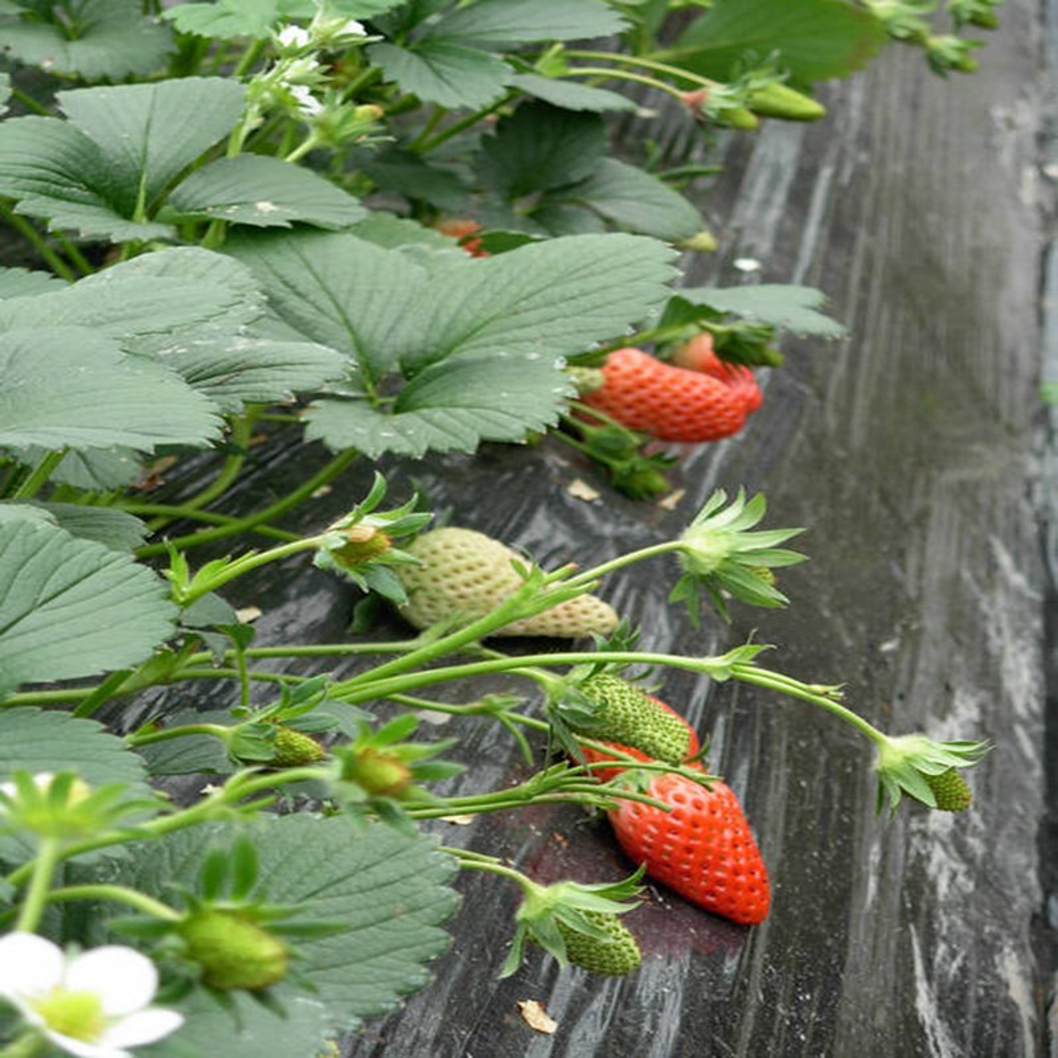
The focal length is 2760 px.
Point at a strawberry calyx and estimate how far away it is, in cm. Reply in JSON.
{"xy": [578, 925], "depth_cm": 47.1}
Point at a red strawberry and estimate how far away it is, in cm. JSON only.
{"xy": [667, 398], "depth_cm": 71.7}
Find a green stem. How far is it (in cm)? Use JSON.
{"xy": [261, 515], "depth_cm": 60.5}
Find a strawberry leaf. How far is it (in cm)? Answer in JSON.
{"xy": [329, 892], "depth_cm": 41.0}
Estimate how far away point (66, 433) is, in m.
0.450
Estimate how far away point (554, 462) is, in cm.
71.6
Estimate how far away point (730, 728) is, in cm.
62.9
